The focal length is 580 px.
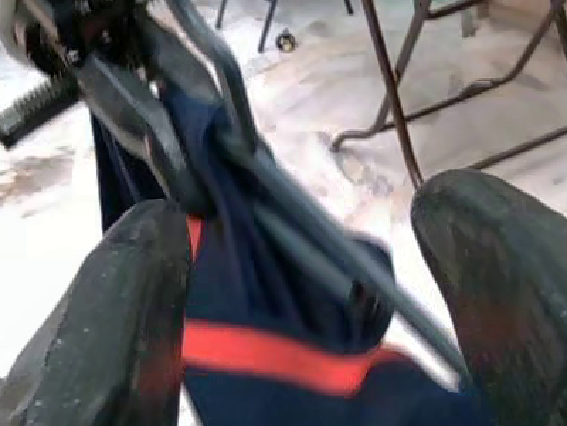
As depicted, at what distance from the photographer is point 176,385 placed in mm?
74

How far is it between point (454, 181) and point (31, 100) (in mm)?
198

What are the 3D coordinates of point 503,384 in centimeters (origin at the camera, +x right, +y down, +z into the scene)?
(2.9, 2.3, 7.6)

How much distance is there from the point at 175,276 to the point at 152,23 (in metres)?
0.169

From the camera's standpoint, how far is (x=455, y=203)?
0.091 metres

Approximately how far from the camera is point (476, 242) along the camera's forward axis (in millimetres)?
82

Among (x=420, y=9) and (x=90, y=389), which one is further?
(x=420, y=9)

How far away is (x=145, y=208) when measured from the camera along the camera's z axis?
0.300 ft

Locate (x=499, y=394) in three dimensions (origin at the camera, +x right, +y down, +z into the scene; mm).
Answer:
(29, 25, 78)

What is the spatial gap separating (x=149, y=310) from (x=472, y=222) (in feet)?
0.157

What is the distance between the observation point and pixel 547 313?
6.5 centimetres

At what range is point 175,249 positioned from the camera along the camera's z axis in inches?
3.29

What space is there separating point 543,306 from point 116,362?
0.048 metres

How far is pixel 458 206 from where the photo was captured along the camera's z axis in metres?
0.090

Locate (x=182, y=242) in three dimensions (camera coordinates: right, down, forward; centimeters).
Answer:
(-1.6, 0.5, 8.9)

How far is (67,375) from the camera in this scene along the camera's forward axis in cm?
5.8

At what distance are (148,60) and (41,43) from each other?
2.08 inches

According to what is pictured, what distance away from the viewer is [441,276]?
0.318ft
